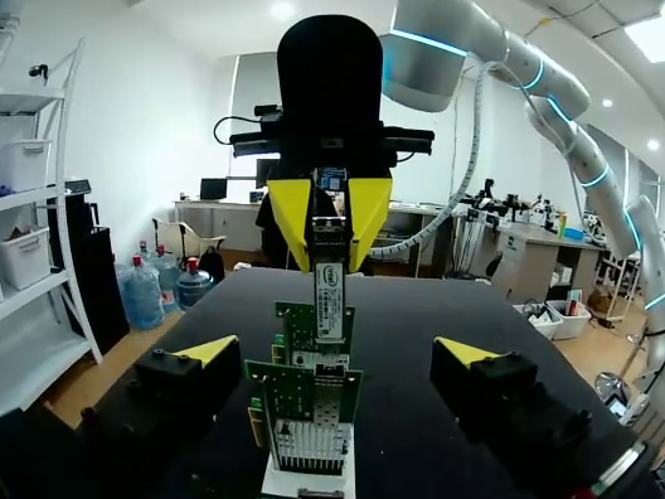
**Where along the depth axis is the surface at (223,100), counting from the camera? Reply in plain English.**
The camera is separated from the surface at (223,100) by 9.0 feet.

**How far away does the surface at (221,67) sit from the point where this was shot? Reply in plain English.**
The surface at (221,67) has a depth from the camera of 8.6 feet.

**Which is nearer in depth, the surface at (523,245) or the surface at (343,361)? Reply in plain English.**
From the camera's viewpoint, the closer of the surface at (523,245) and the surface at (343,361) is the surface at (343,361).

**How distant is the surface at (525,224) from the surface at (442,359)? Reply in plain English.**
The distance separating the surface at (442,359) and the surface at (525,224) is roughly 9.1 feet.

